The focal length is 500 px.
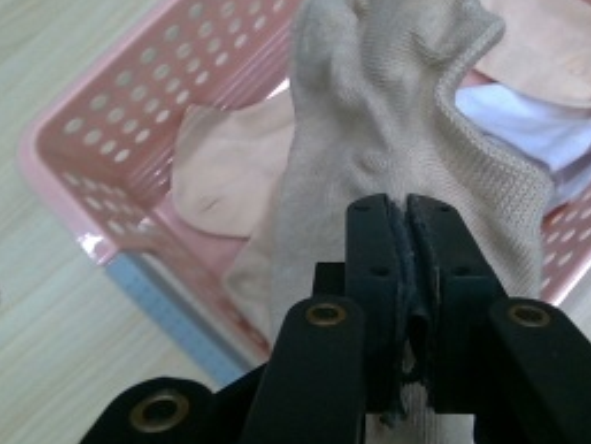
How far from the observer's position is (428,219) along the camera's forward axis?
0.10 metres

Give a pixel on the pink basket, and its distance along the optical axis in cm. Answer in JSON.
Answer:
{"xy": [51, 148], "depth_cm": 22.7}

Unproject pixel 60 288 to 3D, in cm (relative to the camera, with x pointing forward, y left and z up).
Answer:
(29.6, 13.0, -3.7)

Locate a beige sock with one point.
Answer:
(385,83)

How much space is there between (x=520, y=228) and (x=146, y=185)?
9.00 inches

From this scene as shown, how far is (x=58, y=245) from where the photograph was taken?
29.9 cm

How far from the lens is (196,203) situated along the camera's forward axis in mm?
286

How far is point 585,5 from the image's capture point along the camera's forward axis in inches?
10.90

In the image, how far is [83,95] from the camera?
222 mm

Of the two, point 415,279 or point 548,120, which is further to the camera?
point 548,120

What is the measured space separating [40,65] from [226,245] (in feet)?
0.51

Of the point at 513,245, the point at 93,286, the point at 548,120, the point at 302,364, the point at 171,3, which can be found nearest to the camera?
the point at 302,364

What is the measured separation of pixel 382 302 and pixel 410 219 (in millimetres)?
31

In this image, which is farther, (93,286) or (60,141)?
(93,286)

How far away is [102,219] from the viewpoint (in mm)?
219

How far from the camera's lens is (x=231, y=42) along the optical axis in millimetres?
273

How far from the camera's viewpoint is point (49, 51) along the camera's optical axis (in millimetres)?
313

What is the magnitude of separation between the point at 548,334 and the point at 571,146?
21.1 centimetres

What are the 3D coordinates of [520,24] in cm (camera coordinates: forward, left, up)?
(28.2, -13.5, 11.9)
